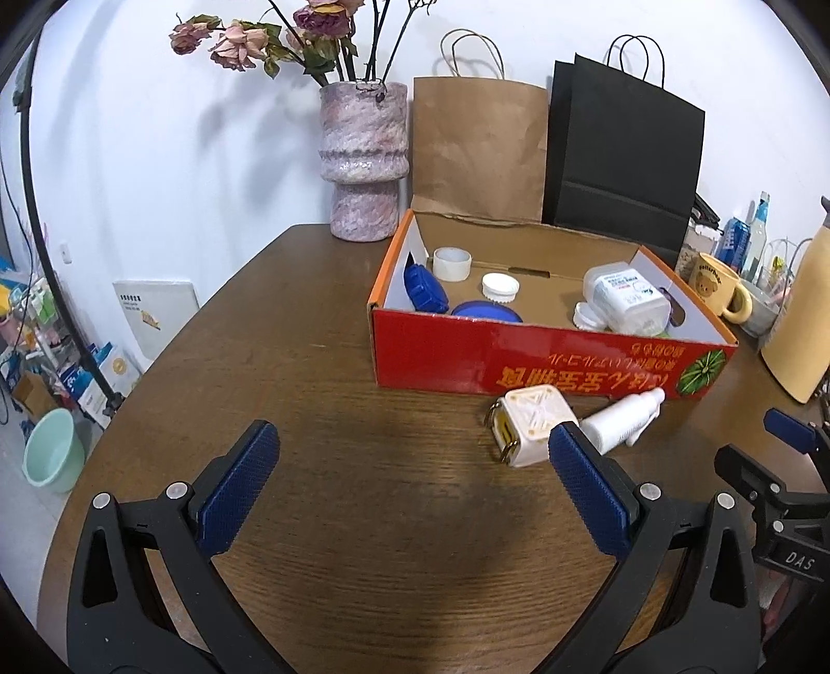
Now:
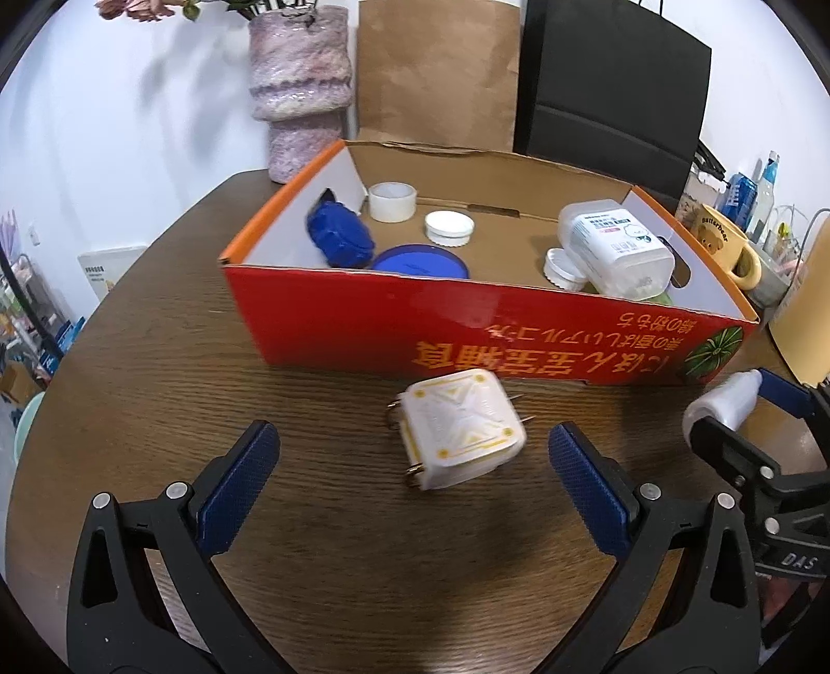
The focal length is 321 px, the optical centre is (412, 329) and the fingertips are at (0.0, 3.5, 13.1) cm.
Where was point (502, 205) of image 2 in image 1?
[536, 267]
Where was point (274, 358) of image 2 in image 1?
[386, 381]
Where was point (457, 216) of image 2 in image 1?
[506, 278]
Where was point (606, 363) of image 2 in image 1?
[623, 381]
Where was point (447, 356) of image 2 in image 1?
[520, 377]
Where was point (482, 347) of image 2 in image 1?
[544, 370]
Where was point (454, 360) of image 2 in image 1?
[525, 380]
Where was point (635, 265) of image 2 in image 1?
[641, 312]
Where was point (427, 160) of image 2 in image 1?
[478, 230]
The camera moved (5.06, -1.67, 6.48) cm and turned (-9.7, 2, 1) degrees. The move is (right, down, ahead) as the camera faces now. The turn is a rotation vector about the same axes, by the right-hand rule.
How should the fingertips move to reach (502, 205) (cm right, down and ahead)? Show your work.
Same point in image 1: (536, 267)
Lens distortion: too large to triangulate
Depth ≈ 31.2 cm
Right of the camera ≈ 9.5 cm
Down from the camera ≈ -13.1 cm
Offset = (right, down, depth) - fingertips = (9.5, -13.1, 31.2) - (0.0, 3.5, 13.1) = (9.5, -16.6, 18.1) cm
Between the fingers? no
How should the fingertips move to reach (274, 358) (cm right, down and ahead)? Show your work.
Same point in image 1: (386, 381)
Lens distortion: too large to triangulate
Depth ≈ 16.4 cm
Right of the camera ≈ -7.6 cm
Down from the camera ≈ 1.6 cm
Offset = (right, down, depth) - fingertips = (-7.6, 1.6, 16.4) - (0.0, 3.5, 13.1) = (-7.6, -1.9, 3.3) cm
Between the fingers? no
